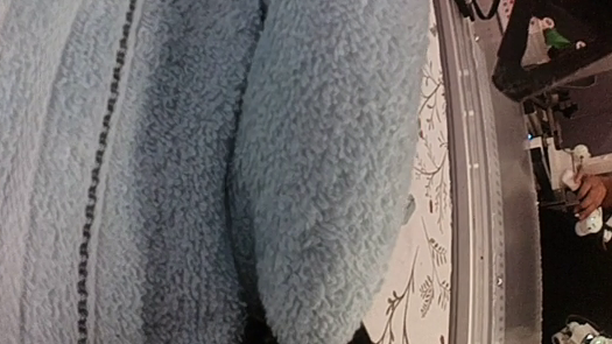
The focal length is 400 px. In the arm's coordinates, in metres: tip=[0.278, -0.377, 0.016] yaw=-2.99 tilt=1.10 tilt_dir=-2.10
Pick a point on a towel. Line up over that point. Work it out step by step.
Towel: pixel (149, 71)
Where the gripper would land: (263, 312)
Offset right in the image ≈ -0.043 m
Offset up in the image ≈ 0.057 m
Image right, in the arm's axes = (cos(yaw), sin(yaw)) = (cos(-2.99), sin(-2.99)) = (-0.989, -0.151)
Image up, in the arm's axes = (-sin(yaw), cos(yaw)) = (0.151, -0.989)
Move = offset right × image right + offset up × image up = -0.043 × (-0.989, -0.151) + 0.057 × (0.151, -0.989) = (0.051, -0.050) m
Goal = tip + move = (0.278, -0.377) + (0.051, -0.050) = (0.329, -0.427) m
Distance to move = √(0.051² + (-0.050)²) = 0.071 m
Lined up already (within 0.02 m)? 0.071 ≥ 0.02, so no
